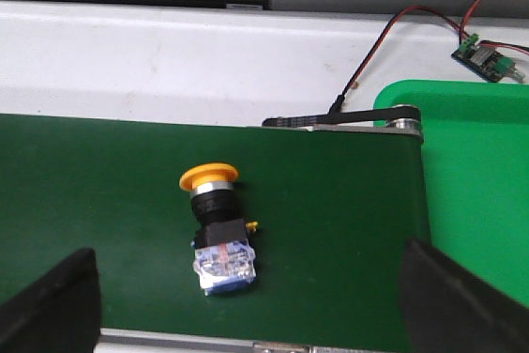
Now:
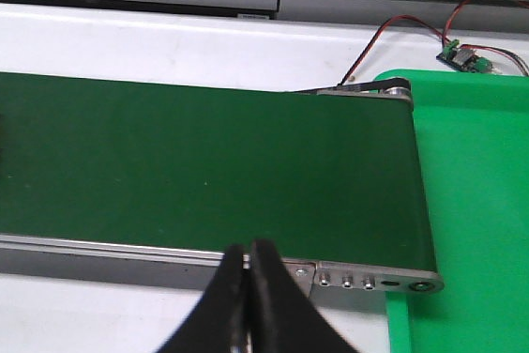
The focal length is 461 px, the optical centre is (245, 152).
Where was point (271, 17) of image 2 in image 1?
[265, 7]
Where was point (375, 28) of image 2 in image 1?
[384, 19]
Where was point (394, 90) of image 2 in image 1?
[401, 122]
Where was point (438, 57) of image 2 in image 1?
[454, 56]
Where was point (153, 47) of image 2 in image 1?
[132, 51]
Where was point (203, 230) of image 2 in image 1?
[184, 311]
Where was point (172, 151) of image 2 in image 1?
[149, 209]
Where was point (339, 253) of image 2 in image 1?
[336, 338]
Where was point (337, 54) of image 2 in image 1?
[339, 55]
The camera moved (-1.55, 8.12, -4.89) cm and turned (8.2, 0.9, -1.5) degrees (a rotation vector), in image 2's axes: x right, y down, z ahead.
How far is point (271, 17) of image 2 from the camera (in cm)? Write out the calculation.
In image 1: (265, 7)
Lens distortion: small
Without the rotation = (265, 7) rotated by (-8.2, -0.9, 1.5) degrees = (260, 77)
Shift in y = 77 − 17 = 60 px
Pixels from centre = 77 − 152 = -75 px
Depth = (focal length × move down − pixels from centre × move ahead) ÷ shift = (461 × 8.12 − (-75) × (-4.89)) ÷ 60 = (3743.32 − 366.75) ÷ 60 = 3376.57 ÷ 60 = 56.3 cm
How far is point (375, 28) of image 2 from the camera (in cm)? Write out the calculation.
In image 1: (384, 19)
Lens distortion: small
Without the rotation = (384, 19) rotated by (-8.2, -0.9, 1.5) degrees = (375, 92)
Shift in y = 92 − 28 = 64 px
Pixels from centre = 92 − 152 = -60 px
Depth = (focal length × move down − pixels from centre × move ahead) ÷ shift = (461 × 8.12 − (-60) × (-4.89)) ÷ 64 = (3743.32 − 293.4) ÷ 64 = 3449.92 ÷ 64 = 53.9 cm
